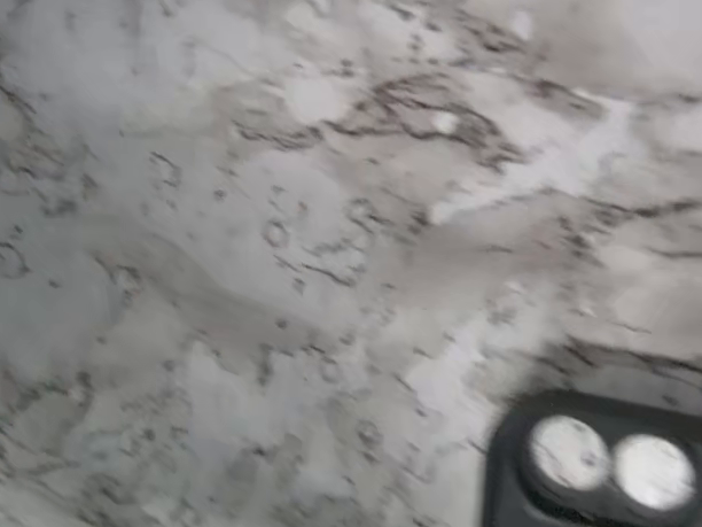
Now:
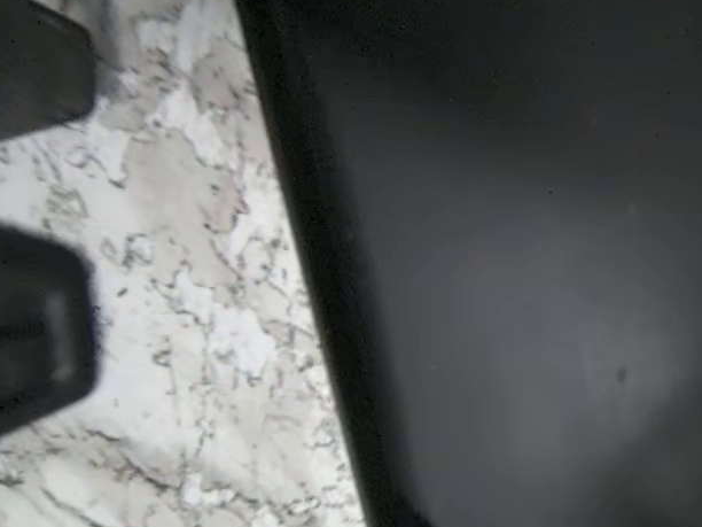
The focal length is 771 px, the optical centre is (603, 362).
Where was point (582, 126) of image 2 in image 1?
out of view
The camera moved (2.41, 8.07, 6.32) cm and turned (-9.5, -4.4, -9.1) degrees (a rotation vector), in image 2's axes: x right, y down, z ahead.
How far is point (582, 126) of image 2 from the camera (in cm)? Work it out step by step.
Match in image 1: out of view, so can't triangulate
Depth ≈ 10.8 cm
